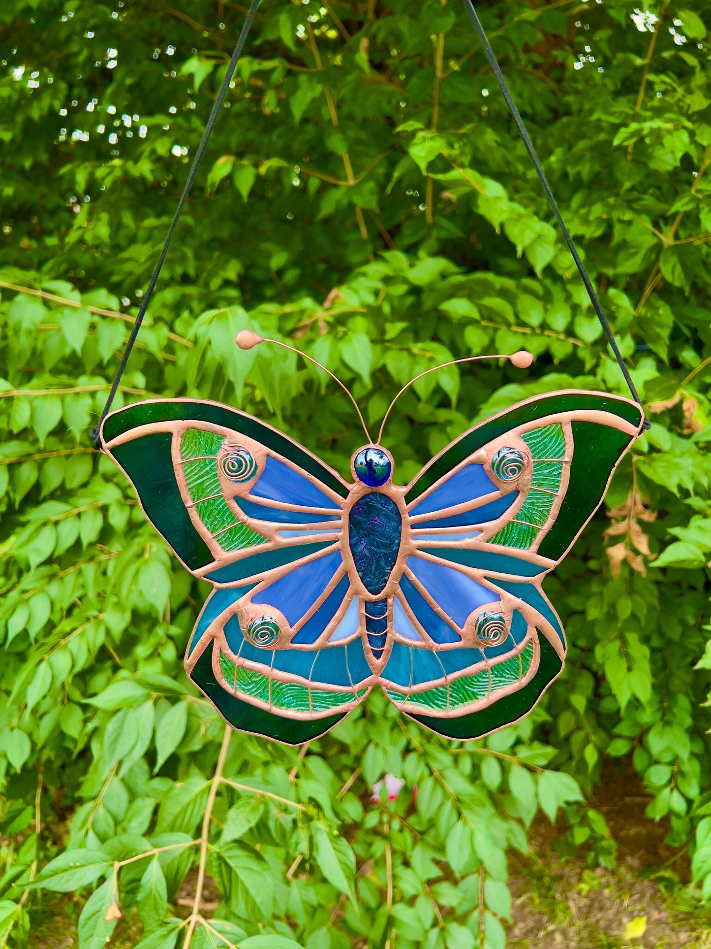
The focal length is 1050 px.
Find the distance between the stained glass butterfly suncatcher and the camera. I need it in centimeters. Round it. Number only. 54
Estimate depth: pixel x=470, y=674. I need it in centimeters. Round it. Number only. 56
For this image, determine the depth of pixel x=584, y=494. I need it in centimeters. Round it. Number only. 54
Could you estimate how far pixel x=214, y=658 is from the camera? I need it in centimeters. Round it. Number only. 56
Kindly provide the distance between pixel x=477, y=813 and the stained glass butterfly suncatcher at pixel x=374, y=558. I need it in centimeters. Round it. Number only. 28
